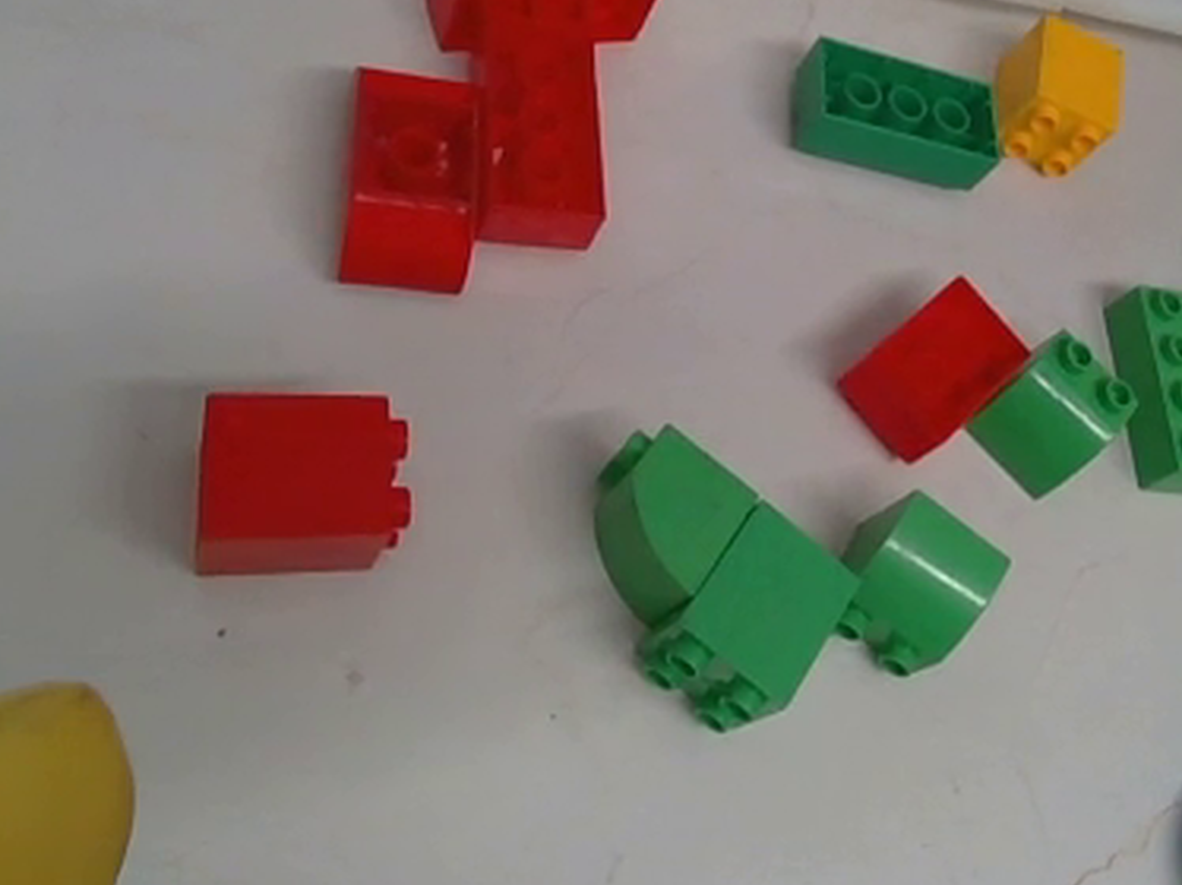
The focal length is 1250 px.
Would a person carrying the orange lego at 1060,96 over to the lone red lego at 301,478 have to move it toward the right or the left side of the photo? left
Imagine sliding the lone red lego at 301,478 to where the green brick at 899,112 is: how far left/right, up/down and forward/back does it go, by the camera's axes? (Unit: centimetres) right: 14.4cm, up: 9.4cm, forward: 12.6cm
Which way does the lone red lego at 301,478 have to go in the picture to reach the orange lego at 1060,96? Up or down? up
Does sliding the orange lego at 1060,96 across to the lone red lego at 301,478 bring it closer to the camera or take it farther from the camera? closer
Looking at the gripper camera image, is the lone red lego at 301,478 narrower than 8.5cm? yes
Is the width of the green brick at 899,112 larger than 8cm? no
